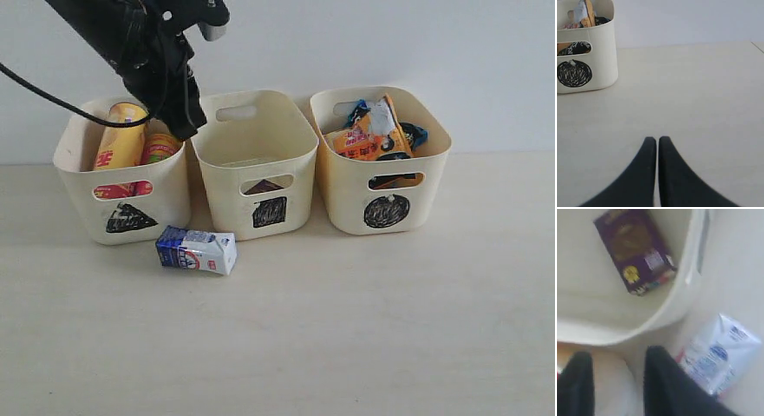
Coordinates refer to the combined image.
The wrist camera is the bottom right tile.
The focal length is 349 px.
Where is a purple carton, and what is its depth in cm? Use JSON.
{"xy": [634, 244], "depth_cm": 32.4}
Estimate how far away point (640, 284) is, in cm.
32.0
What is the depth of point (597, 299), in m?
0.370
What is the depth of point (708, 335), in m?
0.282
